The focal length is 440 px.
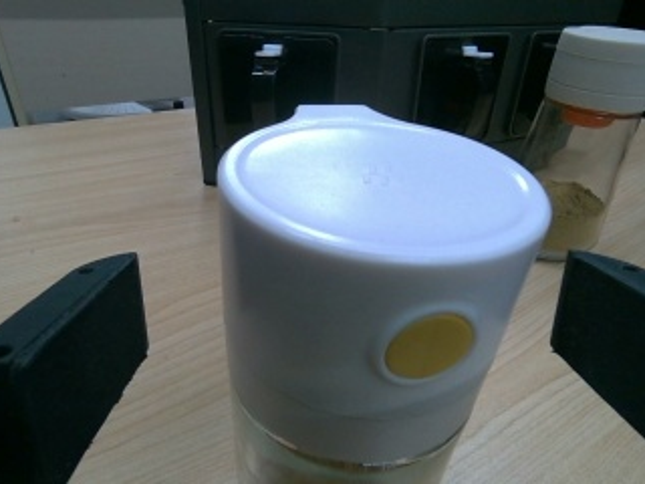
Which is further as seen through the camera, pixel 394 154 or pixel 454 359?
pixel 394 154

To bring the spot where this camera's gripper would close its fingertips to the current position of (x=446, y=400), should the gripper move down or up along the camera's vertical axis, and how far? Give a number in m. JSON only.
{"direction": "down", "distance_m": 0.025}

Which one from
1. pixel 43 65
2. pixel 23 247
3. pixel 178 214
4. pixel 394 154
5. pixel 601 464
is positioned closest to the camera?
pixel 394 154

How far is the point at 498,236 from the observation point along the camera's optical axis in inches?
3.00

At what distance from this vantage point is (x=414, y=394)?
0.086 metres

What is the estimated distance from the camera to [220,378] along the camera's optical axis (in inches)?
8.23

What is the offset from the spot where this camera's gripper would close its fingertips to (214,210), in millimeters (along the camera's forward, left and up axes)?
(241, 93, 33)

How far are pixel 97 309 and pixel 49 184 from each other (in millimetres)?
376

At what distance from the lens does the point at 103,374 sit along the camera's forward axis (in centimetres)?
7.4

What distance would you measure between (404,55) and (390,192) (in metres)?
0.267

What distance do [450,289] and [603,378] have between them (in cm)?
4.1

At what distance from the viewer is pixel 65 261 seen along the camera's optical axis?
0.929 ft

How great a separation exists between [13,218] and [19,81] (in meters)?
1.295

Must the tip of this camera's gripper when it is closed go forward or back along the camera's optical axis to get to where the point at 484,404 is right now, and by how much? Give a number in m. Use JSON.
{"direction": "forward", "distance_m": 0.094}

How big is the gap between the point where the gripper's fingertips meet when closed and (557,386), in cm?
16.6

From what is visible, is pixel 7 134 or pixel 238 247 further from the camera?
pixel 7 134

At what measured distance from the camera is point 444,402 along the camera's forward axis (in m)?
0.092

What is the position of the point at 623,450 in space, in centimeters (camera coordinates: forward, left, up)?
(19.3, -12.9, -9.0)

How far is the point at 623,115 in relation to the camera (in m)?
0.283

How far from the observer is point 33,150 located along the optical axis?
17.47 inches

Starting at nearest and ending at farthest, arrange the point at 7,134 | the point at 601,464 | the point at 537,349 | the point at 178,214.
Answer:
the point at 601,464 < the point at 537,349 < the point at 178,214 < the point at 7,134

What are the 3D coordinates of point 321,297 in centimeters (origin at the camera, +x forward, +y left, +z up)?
(7.5, 0.0, -0.9)

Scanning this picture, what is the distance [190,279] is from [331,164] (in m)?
0.201

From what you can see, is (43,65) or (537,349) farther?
(43,65)

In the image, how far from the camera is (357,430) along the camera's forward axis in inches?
3.59

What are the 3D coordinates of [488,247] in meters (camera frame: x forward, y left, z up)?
(0.074, -0.027, -0.001)

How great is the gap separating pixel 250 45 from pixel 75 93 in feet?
4.596
